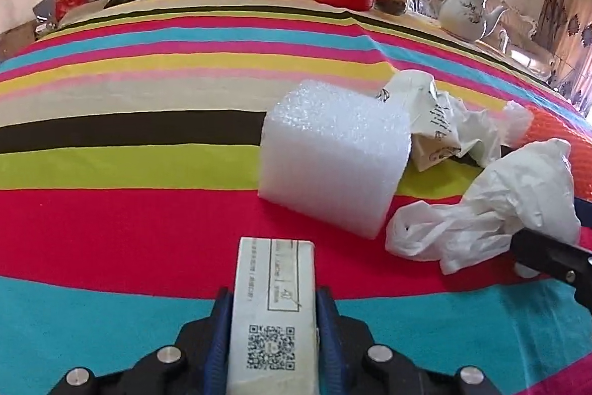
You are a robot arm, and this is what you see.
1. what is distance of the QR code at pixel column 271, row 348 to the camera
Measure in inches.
4.0 in
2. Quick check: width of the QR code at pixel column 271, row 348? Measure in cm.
1.7 cm
